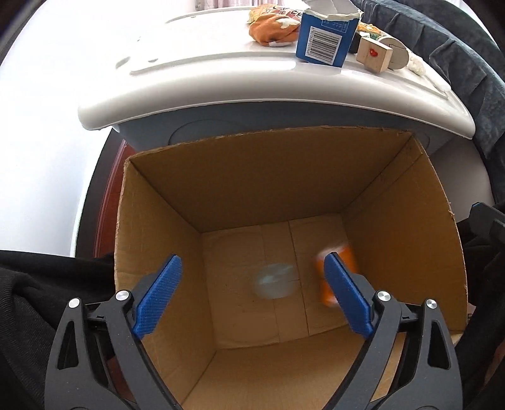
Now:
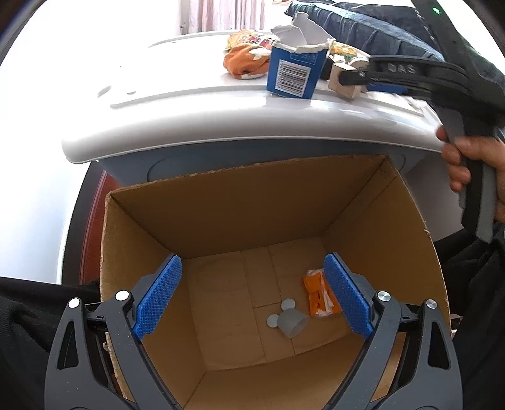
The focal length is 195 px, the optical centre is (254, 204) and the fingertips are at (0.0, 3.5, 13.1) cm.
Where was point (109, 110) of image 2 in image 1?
[128, 77]
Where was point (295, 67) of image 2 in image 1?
[326, 35]
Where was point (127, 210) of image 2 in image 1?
[146, 176]
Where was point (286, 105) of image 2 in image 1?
[316, 70]
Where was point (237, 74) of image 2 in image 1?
[264, 42]
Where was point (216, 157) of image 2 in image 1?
[243, 122]
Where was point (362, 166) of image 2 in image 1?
[389, 141]
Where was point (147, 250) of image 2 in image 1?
[166, 219]
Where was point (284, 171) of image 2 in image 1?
[312, 139]
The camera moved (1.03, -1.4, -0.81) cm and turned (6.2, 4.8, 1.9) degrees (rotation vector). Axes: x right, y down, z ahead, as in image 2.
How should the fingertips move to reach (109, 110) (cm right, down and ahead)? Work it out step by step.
In image 1: (128, 77)
Lens distortion: too large to triangulate
Estimated depth ≈ 16.7 cm
Right of the camera ≈ -17.6 cm
Down from the camera ≈ -11.5 cm
Offset = (right, down, depth) - fingertips = (-17.6, -11.5, 16.7) - (0.0, 3.5, 13.1) = (-17.6, -15.0, 3.6) cm
If I closed now, would that point be between the fingertips? no
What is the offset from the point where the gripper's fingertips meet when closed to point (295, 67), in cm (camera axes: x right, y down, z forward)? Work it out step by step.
In image 1: (326, 35)
Lens distortion: too large to triangulate
Estimated depth ≈ 14.0 cm
Right of the camera ≈ 3.7 cm
Down from the camera ≈ -12.3 cm
Offset = (right, down, depth) - fingertips = (3.7, -12.3, 14.0) - (0.0, 3.5, 13.1) = (3.7, -15.8, 0.9) cm
If I closed now, would that point be between the fingertips? no
